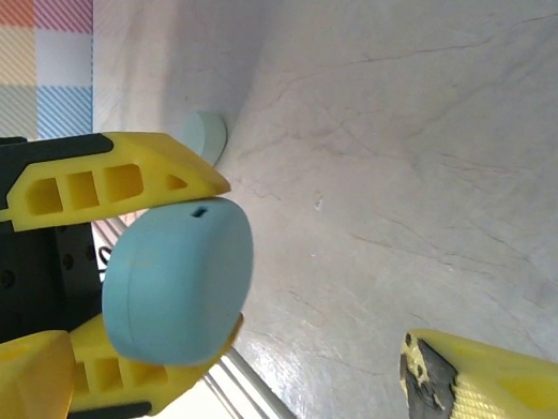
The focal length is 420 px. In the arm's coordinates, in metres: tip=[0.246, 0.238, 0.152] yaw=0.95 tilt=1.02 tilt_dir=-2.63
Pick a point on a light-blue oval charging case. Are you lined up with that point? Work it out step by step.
Light-blue oval charging case: at (181, 266)
Going straight down, the gripper lands at: (522, 257)
Offset right in the picture ≈ -0.017 m
Offset up in the picture ≈ 0.016 m (as if seen from straight overhead; perspective puts the point's pixel below the landing spot)
Picture right, in the arm's axes = (cos(yaw), sin(yaw)) = (cos(0.95), sin(0.95)) = (0.582, 0.813)
Picture up, in the arm's axes = (-sin(yaw), cos(yaw)) = (-0.813, 0.582)
Move = offset right × picture right + offset up × picture up = -0.017 × (0.582, 0.813) + 0.016 × (-0.813, 0.582) = (-0.023, -0.005) m
New position = tip + move = (0.246, 0.238) + (-0.023, -0.005) = (0.223, 0.233) m
Distance to move = √((-0.023)² + (-0.005)²) = 0.024 m
Lined up (within 0.02 m)? 0.024 ≥ 0.02, so no
